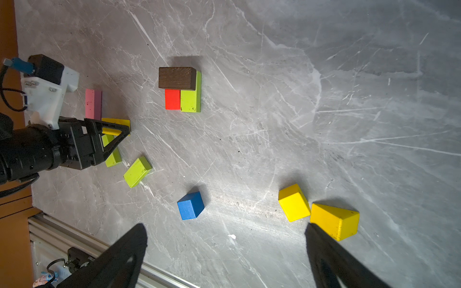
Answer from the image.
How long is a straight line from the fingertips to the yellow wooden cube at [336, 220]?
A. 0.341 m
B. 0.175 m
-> B
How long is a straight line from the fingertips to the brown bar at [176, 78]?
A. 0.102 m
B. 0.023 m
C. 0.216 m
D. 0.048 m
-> C
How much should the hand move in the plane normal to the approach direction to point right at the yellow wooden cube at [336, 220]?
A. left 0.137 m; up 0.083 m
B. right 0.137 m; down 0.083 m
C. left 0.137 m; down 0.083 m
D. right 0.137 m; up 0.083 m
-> B
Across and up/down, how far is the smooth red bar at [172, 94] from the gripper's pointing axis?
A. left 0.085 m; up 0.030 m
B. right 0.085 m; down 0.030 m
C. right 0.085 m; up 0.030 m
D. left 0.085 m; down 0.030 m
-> A
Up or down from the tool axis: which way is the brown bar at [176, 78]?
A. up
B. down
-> A
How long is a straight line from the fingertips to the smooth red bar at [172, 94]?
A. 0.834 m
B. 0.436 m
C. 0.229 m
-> C
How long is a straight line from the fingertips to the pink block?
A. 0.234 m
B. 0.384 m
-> B
